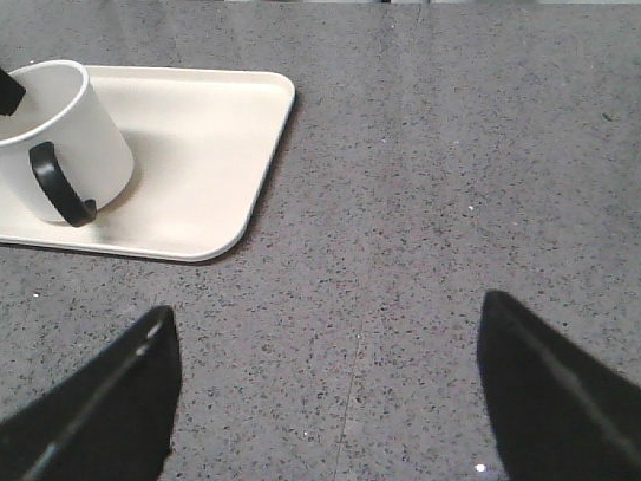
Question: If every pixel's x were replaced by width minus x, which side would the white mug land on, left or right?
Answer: right

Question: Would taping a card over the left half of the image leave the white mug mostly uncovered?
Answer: no

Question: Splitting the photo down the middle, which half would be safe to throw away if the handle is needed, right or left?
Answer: right

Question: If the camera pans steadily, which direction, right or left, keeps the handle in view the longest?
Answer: left

